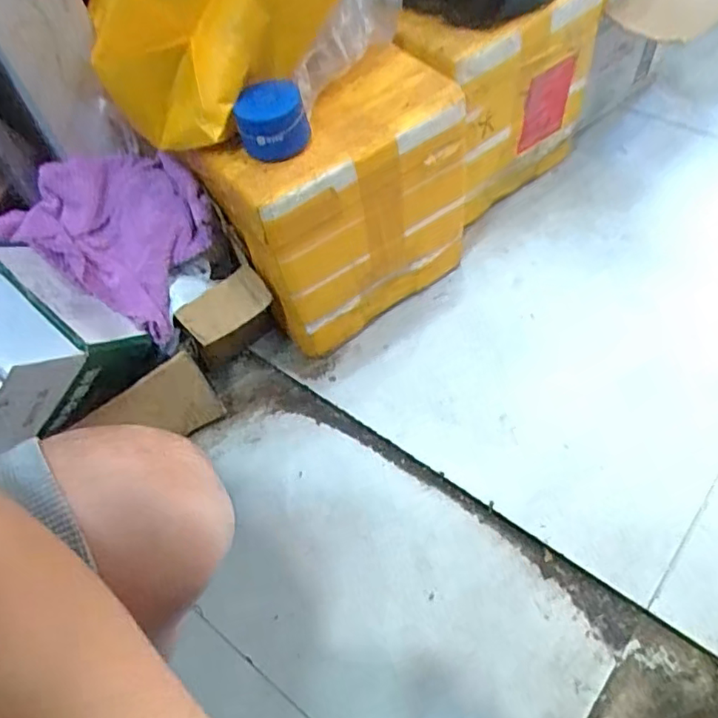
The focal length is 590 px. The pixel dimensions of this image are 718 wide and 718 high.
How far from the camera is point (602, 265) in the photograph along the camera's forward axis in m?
0.945

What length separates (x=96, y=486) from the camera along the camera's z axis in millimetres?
287

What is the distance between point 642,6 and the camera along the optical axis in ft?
3.035

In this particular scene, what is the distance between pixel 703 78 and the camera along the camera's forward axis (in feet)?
3.842

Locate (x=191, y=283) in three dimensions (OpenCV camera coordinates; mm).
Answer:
(-230, -102, 822)

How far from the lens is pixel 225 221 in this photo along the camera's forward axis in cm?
77.4

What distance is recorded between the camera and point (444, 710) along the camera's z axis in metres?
0.627

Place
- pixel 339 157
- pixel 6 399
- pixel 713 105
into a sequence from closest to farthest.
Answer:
pixel 6 399, pixel 339 157, pixel 713 105

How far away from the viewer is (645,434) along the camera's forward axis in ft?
2.523

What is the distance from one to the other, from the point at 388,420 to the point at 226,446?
23.1 centimetres

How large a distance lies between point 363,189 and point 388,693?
22.57 inches

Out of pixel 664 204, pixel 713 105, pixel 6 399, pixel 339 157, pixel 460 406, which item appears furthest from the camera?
pixel 713 105

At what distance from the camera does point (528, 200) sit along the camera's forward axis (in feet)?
3.313

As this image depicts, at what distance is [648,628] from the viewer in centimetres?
64.2

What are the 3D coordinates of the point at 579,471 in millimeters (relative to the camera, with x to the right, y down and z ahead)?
(281, 143, 746)

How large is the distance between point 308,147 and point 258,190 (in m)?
0.086

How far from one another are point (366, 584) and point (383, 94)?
59.2 cm

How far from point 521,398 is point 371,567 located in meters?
0.304

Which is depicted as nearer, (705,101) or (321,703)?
(321,703)

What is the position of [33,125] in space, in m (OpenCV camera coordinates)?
(-0.425, -0.305, 0.795)

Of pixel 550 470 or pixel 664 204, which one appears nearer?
pixel 550 470

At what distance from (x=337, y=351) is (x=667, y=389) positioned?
465mm
